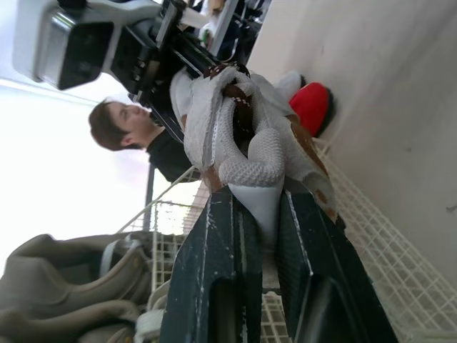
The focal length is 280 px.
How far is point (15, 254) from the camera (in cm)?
21.6
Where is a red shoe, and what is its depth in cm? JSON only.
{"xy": [311, 103], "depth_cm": 36.0}
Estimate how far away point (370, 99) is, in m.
0.308
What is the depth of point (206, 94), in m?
0.109
